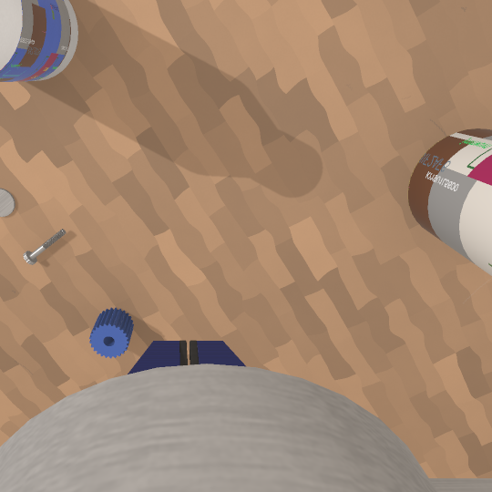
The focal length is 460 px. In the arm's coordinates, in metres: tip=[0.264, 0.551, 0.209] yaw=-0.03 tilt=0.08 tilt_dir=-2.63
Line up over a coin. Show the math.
Coin: pixel (0, 202)
Where the gripper would land: (197, 186)
Error right in the image ≈ -0.126 m
Error up in the image ≈ -0.012 m
Image right, in the arm's axes = (cos(yaw), sin(yaw)) = (cos(-0.03), sin(-0.03)) = (1.000, -0.030)
Image up, in the arm's axes = (-sin(yaw), cos(yaw)) = (0.030, 1.000)
Move = error right * image right + error up * image up = -0.126 * (1.000, -0.030) + (-0.012) * (0.030, 1.000) = (-0.126, -0.008) m
Target = tip + move = (0.264, 0.551) + (-0.126, -0.008) = (0.138, 0.543) m
Length of the move = sqrt((-0.126)^2 + (-0.008)^2) = 0.126 m
Already lined up (within 0.02 m)? 0.126 >= 0.02, so no
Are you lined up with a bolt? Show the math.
Bolt: pixel (33, 255)
Where the gripper would land: (197, 186)
Error right in the image ≈ -0.107 m
Error up in the image ≈ -0.046 m
Image right, in the arm's axes = (cos(yaw), sin(yaw)) = (cos(-0.03), sin(-0.03)) = (1.000, -0.030)
Image up, in the arm's axes = (-sin(yaw), cos(yaw)) = (0.030, 1.000)
Move = error right * image right + error up * image up = -0.107 * (1.000, -0.030) + (-0.046) * (0.030, 1.000) = (-0.108, -0.043) m
Target = tip + move = (0.264, 0.551) + (-0.108, -0.043) = (0.156, 0.508) m
Length of the move = sqrt((-0.108)^2 + (-0.043)^2) = 0.116 m
Lined up (within 0.02 m)? 0.116 >= 0.02, so no
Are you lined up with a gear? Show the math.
Gear: pixel (111, 333)
Where the gripper would land: (197, 186)
Error right in the image ≈ -0.054 m
Error up in the image ≈ -0.093 m
Image right, in the arm's axes = (cos(yaw), sin(yaw)) = (cos(-0.03), sin(-0.03)) = (1.000, -0.030)
Image up, in the arm's axes = (-sin(yaw), cos(yaw)) = (0.030, 1.000)
Move = error right * image right + error up * image up = -0.054 * (1.000, -0.030) + (-0.093) * (0.030, 1.000) = (-0.057, -0.091) m
Target = tip + move = (0.264, 0.551) + (-0.057, -0.091) = (0.207, 0.460) m
Length of the move = sqrt((-0.057)^2 + (-0.091)^2) = 0.107 m
Lined up (within 0.02 m)? 0.107 >= 0.02, so no
